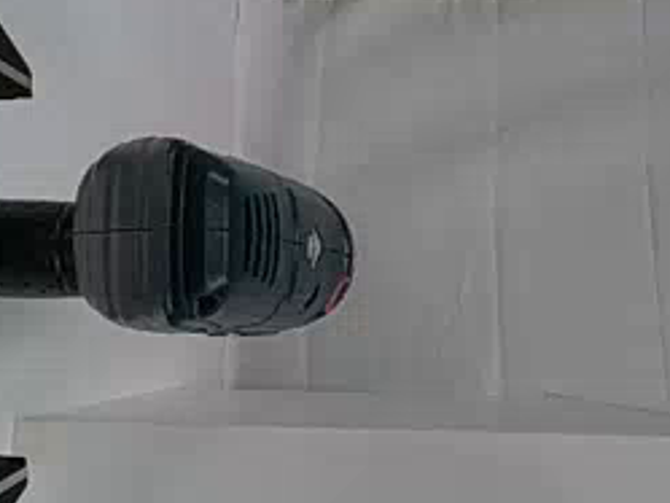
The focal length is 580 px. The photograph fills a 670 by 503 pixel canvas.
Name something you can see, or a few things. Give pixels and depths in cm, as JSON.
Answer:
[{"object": "drill", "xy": [152, 235], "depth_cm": 11.5}]

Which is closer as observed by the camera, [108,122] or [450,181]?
[108,122]

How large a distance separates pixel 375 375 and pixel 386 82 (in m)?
0.468

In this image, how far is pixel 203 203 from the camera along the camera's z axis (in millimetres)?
118

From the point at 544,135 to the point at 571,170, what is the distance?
69 mm

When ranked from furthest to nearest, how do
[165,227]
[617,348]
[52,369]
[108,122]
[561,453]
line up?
[617,348] > [108,122] > [52,369] > [561,453] > [165,227]

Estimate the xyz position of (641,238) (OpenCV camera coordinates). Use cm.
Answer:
(45.9, -1.9, 90.8)

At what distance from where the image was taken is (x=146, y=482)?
0.286m

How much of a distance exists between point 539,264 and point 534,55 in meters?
0.342

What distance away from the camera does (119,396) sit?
17.29 inches

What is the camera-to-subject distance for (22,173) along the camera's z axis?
1.022 feet

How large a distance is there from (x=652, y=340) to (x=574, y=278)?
0.461 feet

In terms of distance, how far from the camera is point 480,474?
11.24 inches

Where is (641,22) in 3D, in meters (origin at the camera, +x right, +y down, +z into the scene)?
(0.488, -0.365, 0.977)

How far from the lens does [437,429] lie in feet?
0.992

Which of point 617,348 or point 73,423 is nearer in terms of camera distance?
point 73,423

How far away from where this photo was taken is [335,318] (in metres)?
0.883

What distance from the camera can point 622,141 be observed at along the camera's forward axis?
93.8 centimetres
